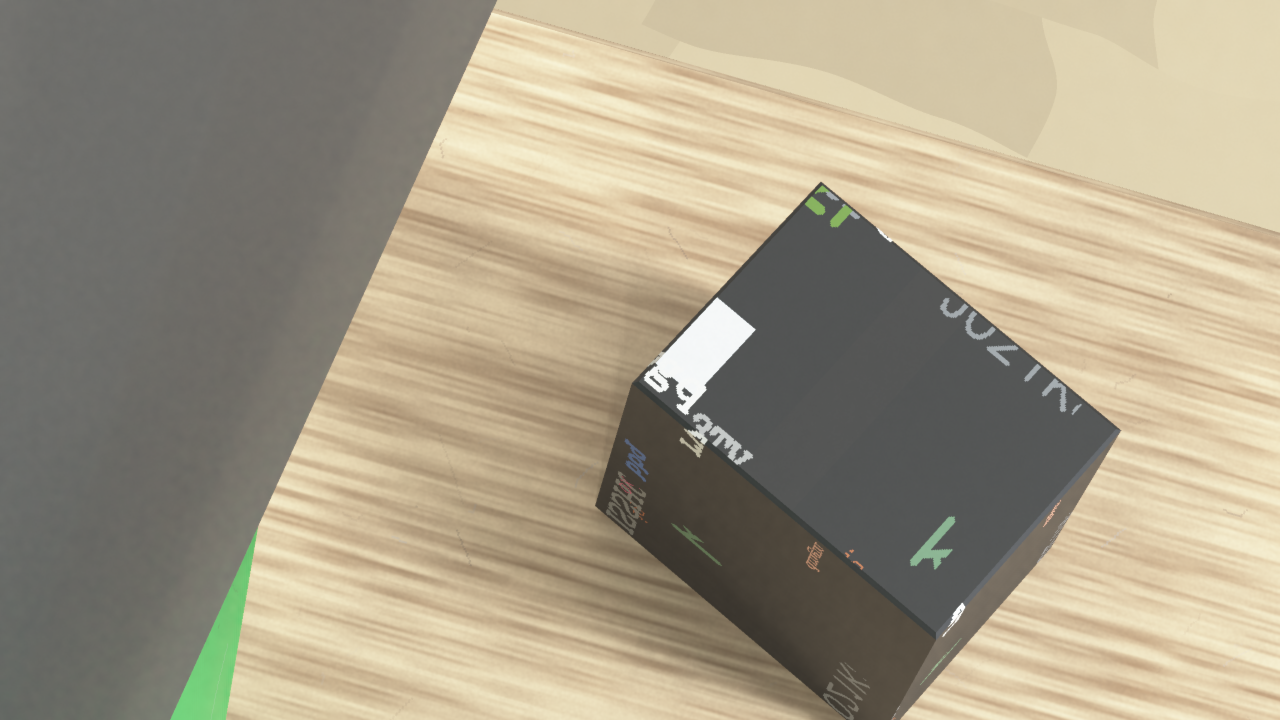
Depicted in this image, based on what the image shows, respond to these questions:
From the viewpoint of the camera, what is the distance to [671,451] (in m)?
0.836

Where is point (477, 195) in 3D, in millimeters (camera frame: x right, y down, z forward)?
(-31, -31, 907)

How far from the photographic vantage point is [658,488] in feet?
2.805

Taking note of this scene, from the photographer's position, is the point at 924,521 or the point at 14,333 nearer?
the point at 14,333

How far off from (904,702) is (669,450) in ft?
0.216

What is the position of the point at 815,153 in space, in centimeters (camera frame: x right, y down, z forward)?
(3.4, -4.0, 91.7)

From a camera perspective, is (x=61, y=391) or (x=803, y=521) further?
(x=803, y=521)

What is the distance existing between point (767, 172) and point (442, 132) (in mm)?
63

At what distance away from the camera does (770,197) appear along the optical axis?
35.95 inches

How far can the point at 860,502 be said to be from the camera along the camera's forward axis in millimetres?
820

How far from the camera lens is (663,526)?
34.19 inches

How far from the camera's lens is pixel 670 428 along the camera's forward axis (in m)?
0.827

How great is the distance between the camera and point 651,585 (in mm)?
884

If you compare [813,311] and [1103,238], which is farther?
[1103,238]

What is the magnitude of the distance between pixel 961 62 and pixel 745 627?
33.44 inches

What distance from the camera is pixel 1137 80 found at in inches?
67.43

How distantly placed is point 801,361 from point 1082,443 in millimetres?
51

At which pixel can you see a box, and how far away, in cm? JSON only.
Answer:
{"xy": [849, 460], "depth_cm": 82.2}
